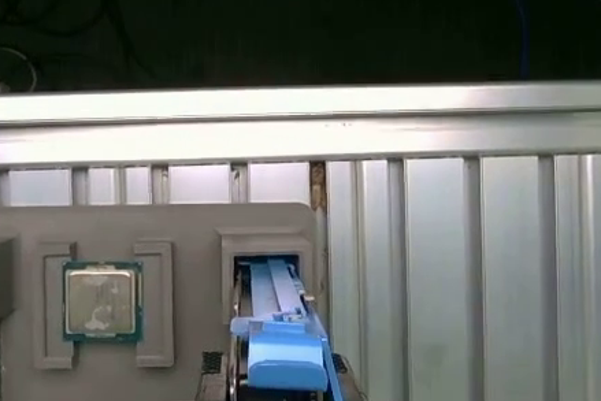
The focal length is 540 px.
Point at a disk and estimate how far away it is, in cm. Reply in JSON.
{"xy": [282, 357], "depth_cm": 12.5}
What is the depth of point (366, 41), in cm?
111.4
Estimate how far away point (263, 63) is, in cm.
110.6
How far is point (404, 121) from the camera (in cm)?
27.9
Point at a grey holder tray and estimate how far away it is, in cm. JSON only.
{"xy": [14, 229], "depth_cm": 26.2}
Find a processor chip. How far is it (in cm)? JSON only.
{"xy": [101, 301], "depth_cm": 25.4}
